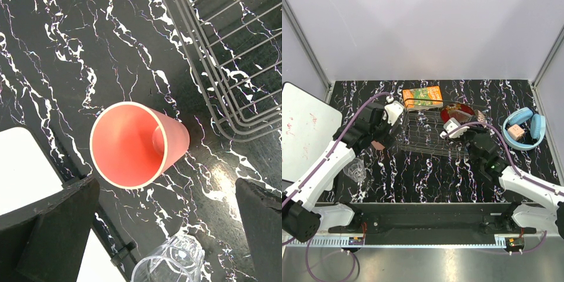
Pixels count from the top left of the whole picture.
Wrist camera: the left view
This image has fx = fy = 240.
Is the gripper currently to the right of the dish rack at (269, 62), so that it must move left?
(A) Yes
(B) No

B

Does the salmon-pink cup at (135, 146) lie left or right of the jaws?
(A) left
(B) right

A

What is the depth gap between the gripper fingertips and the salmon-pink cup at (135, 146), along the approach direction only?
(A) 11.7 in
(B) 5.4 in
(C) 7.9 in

B

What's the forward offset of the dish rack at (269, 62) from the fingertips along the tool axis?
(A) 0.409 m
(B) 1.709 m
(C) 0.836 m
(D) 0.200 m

D

